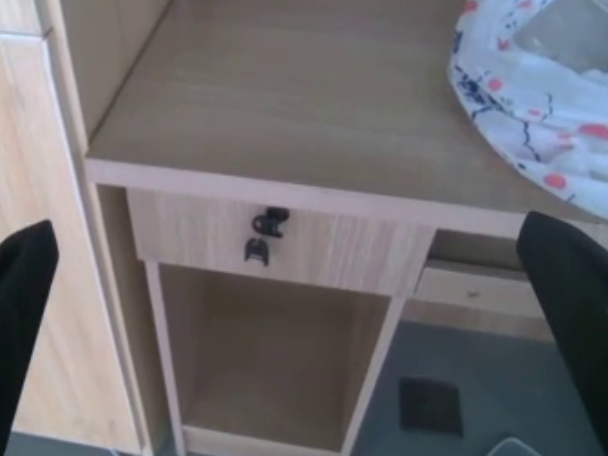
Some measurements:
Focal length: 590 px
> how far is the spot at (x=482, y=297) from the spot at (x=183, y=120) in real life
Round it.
Close to 35 centimeters.
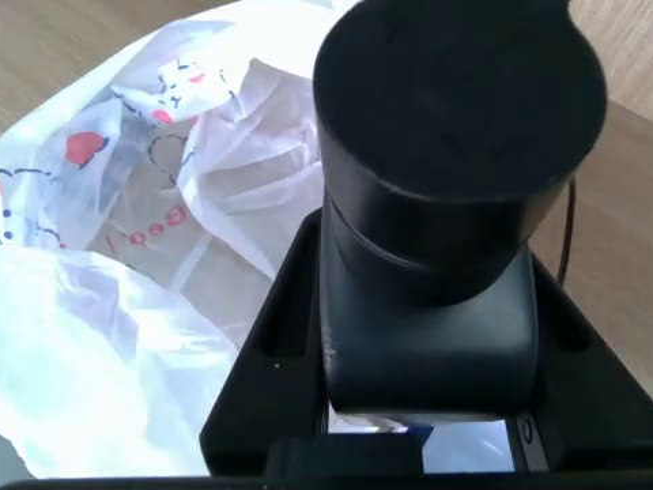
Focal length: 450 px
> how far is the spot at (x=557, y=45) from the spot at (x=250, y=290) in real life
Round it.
Close to 29 centimeters.
